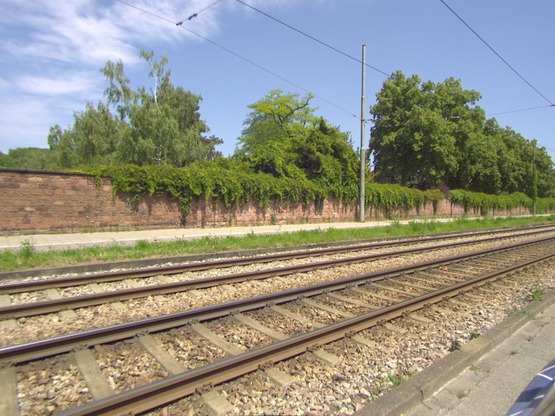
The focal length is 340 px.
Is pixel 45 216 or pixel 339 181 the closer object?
pixel 45 216

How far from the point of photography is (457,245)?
13140 millimetres

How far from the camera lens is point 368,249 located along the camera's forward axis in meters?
12.1

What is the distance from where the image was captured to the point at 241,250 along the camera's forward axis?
9.61 m

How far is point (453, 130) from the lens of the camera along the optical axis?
37232 mm

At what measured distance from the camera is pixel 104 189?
41.7 ft

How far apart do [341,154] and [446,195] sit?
718 inches

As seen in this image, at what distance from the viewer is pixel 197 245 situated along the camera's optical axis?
9463 millimetres

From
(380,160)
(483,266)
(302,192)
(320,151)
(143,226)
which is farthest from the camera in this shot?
(380,160)

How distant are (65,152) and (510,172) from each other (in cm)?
7335

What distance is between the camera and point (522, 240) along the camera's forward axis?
15785 millimetres

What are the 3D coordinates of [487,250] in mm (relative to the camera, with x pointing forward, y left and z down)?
(11180, -6725, 1326)

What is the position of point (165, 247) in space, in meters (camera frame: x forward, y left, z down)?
(8.79, 2.87, 0.98)

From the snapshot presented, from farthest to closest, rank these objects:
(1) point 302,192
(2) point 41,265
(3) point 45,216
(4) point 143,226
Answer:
(1) point 302,192 > (4) point 143,226 > (3) point 45,216 > (2) point 41,265

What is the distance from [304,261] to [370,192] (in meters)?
16.2

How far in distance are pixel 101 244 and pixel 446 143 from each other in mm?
38492

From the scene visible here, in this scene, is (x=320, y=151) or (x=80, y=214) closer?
(x=80, y=214)

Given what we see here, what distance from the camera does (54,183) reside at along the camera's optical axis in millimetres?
11717

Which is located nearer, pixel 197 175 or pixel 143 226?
pixel 143 226

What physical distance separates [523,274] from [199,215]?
11.6 m

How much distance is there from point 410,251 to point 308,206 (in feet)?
31.8

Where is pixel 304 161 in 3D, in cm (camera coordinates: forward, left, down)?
(2126, -164, -278)

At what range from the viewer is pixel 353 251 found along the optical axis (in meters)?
11.2
